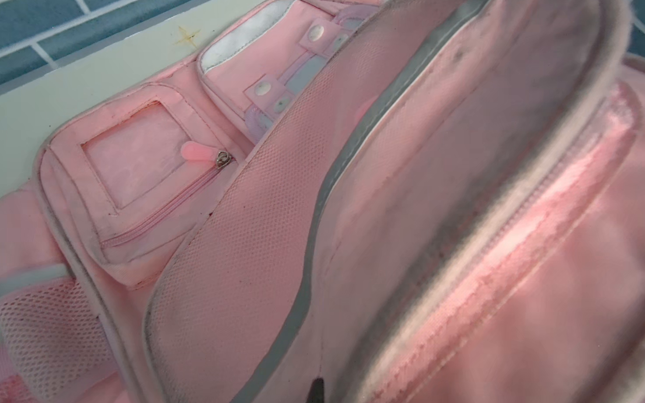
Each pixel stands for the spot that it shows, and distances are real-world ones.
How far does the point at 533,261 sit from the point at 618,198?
0.081 ft

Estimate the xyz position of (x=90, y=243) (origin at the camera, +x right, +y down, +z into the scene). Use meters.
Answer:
(-0.167, 0.029, 0.217)

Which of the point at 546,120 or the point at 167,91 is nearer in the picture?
the point at 546,120

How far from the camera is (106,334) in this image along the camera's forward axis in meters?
0.188

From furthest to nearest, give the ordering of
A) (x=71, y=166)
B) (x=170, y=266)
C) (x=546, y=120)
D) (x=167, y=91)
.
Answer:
1. (x=167, y=91)
2. (x=71, y=166)
3. (x=170, y=266)
4. (x=546, y=120)

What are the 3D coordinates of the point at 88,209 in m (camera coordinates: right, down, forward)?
(-0.181, 0.007, 0.235)

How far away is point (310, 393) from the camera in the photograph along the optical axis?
8.1 cm

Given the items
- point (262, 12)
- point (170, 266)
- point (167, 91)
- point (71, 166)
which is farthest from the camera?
point (262, 12)

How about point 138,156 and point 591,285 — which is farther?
point 138,156

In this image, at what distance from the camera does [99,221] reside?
0.761ft

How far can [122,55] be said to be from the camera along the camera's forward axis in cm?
34.3

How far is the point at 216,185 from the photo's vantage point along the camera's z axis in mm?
257

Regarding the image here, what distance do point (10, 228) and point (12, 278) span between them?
3.9cm

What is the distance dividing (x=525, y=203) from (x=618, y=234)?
0.091ft

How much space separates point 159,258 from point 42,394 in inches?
3.64

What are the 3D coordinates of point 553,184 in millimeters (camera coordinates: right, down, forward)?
(49, -3, 60)

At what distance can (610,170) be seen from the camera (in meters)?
0.069

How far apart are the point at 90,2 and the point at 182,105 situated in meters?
0.171

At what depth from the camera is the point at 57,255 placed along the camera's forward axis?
0.701 feet

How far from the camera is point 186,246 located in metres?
0.222

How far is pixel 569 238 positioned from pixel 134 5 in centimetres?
46.2

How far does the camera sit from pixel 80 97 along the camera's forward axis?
32.2cm
